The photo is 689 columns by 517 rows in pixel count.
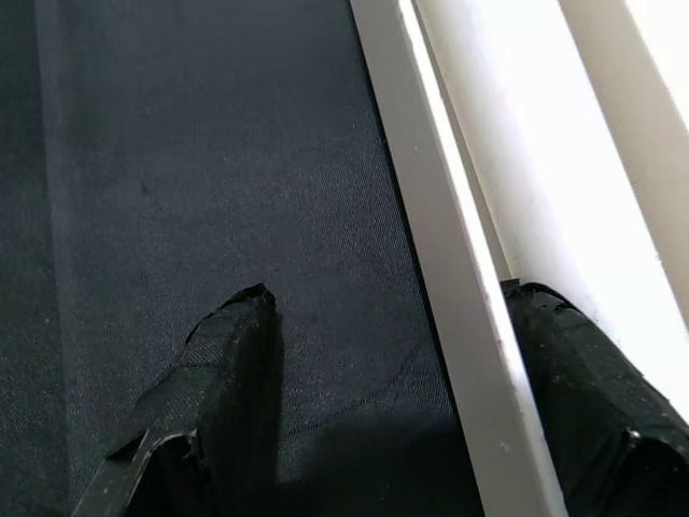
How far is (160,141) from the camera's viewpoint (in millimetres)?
140

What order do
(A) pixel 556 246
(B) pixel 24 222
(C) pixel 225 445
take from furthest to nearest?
(B) pixel 24 222, (A) pixel 556 246, (C) pixel 225 445

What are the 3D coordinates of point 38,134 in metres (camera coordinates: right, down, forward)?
(-0.098, -0.036, 0.139)

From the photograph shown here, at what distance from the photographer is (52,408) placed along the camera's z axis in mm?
111

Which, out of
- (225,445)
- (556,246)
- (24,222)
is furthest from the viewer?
(24,222)

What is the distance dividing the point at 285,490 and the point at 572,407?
0.226ft

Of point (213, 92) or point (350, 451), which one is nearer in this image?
point (350, 451)

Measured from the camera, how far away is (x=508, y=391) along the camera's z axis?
0.071 m

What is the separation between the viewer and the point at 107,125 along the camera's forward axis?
0.141 metres

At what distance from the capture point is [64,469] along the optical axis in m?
0.107

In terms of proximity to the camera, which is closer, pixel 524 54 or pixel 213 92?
pixel 524 54

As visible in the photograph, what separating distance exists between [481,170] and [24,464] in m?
0.135

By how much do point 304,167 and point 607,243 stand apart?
0.085 m

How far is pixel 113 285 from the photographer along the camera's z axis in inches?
4.86

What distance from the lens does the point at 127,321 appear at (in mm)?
120

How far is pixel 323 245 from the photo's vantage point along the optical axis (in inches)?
5.05

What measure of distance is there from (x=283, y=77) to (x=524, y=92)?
0.265ft

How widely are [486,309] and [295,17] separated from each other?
0.430 ft

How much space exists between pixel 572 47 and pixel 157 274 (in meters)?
0.124

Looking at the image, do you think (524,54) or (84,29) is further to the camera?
(84,29)

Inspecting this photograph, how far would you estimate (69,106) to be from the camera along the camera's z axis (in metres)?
0.143

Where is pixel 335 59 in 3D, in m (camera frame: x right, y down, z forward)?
(-0.004, -0.065, 0.152)

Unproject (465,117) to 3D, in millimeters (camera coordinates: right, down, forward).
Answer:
(32, -35, 119)
